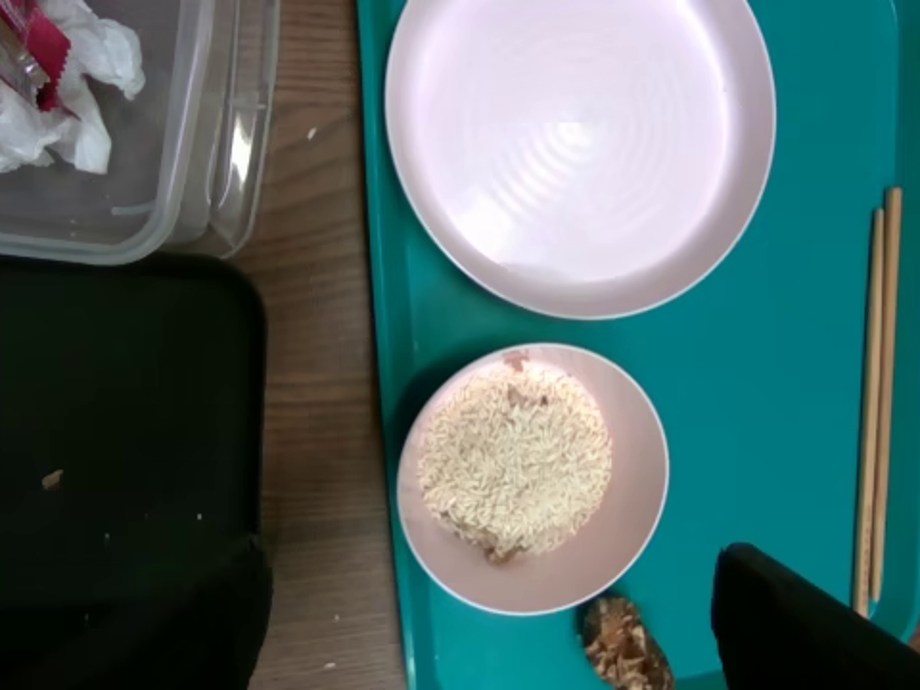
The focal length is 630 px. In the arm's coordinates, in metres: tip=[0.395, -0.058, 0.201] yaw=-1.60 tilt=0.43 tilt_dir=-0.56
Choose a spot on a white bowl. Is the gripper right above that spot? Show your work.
White bowl: pixel (537, 585)
Spot straight below the gripper: (394, 382)
Error right in the image ≈ 0.064 m
Error up in the image ≈ -0.092 m
Image right, in the arm's axes = (cos(yaw), sin(yaw)) = (cos(-1.60), sin(-1.60)) = (-0.029, -1.000)
Image up, in the arm's axes = (-sin(yaw), cos(yaw)) = (1.000, -0.029)
Move = error right × image right + error up × image up = 0.064 × (-0.029, -1.000) + (-0.092) × (1.000, -0.029) = (-0.094, -0.061) m
New position = tip + move = (0.395, -0.058) + (-0.094, -0.061) = (0.301, -0.119) m
Length of the move = √((-0.094)² + (-0.061)²) = 0.112 m
Lined up (within 0.02 m)? 0.112 ≥ 0.02, so no
